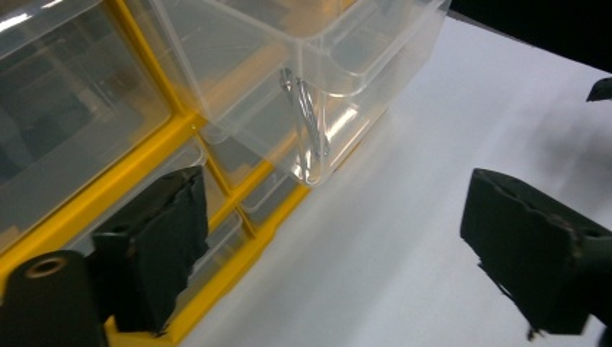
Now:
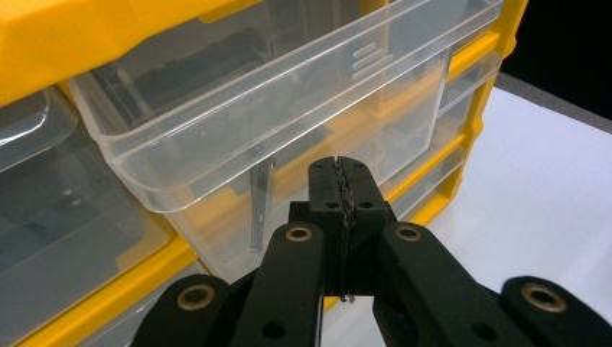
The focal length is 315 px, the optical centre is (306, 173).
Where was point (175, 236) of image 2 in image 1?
[174, 114]
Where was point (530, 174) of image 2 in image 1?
[450, 78]
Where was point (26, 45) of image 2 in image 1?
out of view
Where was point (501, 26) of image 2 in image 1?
out of view
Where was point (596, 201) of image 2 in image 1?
[498, 93]
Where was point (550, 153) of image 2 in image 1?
[465, 59]
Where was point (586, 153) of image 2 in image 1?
[491, 56]
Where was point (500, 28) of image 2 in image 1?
out of view
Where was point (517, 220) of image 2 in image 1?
[441, 116]
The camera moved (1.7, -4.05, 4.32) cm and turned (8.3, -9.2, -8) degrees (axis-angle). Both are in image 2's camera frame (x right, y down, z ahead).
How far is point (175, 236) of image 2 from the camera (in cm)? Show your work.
In image 1: (174, 114)
Lens distortion: small
Corrected for the turn = (174, 114) rotated by (-8.3, 9.2, 8) degrees = (238, 149)
Shift in y = 149 - 236 = -87 px
Pixels from centre = 149 - 173 = -24 px
Depth = (focal length × move down - pixels from centre × move ahead) / shift = (315 × (-4.05) - (-24) × 4.32) / (-87) = (-1275.75 - (-103.68)) / (-87) = -1172.07 / (-87) = 13.5 cm
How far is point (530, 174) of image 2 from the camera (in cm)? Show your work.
In image 1: (450, 78)
Lens distortion: small
Corrected for the turn = (450, 78) rotated by (-8.3, 9.2, 8) degrees = (521, 145)
Shift in y = 145 - 174 = -29 px
Pixels from centre = 145 - 173 = -28 px
Depth = (focal length × move down - pixels from centre × move ahead) / shift = (315 × (-4.05) - (-28) × 4.32) / (-29) = (-1275.75 - (-120.96)) / (-29) = -1154.79 / (-29) = 39.8 cm
